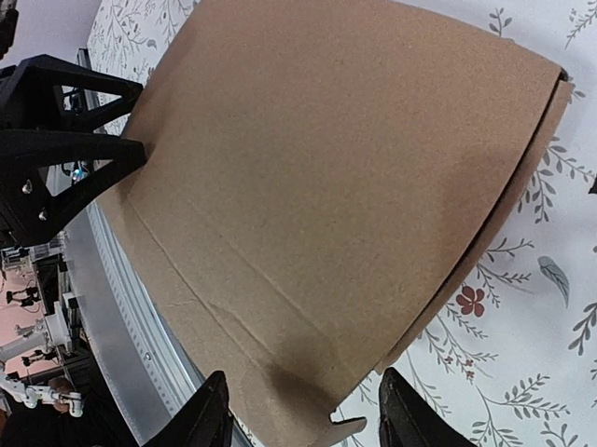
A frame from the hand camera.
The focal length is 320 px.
Is the paper box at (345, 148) found on the right side of the jaws from the camera's view? Answer: Yes.
How far in front of the tool tip does the paper box sit along the gripper's axis, ignoring sideways offset, in mm? A rough figure will do. Answer: 25 mm.
